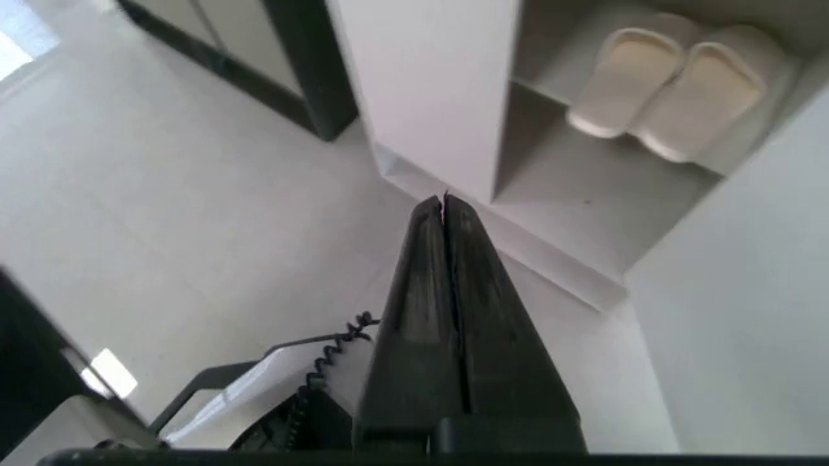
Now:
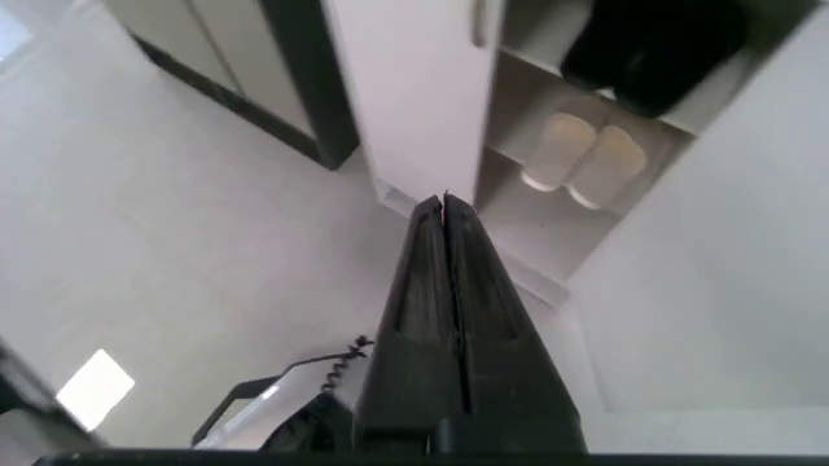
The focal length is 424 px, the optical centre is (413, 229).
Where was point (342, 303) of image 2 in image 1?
[332, 299]
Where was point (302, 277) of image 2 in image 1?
[286, 267]
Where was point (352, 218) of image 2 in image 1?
[350, 197]
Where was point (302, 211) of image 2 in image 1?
[291, 189]
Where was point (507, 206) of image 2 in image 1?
[544, 172]
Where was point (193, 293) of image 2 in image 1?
[158, 282]
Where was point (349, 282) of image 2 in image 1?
[341, 274]
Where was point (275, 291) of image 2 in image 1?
[252, 283]
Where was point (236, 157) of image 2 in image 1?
[220, 127]
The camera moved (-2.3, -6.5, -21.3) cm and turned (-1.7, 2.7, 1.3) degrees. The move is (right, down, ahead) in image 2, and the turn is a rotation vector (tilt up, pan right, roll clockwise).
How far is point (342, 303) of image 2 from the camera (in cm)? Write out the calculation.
Match in image 1: (332, 299)
Lens distortion: small
Without the rotation = (332, 299) rotated by (1.7, -2.7, -1.3) degrees = (313, 289)
Shift in x = 313 - 342 = -29 px
Pixels from centre = 313 - 413 = -100 px
Depth = (focal length * move right - pixels from centre * move ahead) / shift = (424 * (-2.3) - (-100) * (-21.3)) / (-29) = (-975.2 - 2130) / (-29) = -3105.2 / (-29) = 107.1 cm
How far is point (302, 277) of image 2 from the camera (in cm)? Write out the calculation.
Match in image 1: (286, 267)
Lens distortion: small
Without the rotation = (286, 267) rotated by (1.7, -2.7, -1.3) degrees = (265, 258)
Shift in x = 265 - 302 = -37 px
Pixels from centre = 265 - 413 = -148 px
Depth = (focal length * move right - pixels from centre * move ahead) / shift = (424 * (-2.3) - (-148) * (-21.3)) / (-37) = (-975.2 - 3152.4) / (-37) = -4127.6 / (-37) = 111.6 cm
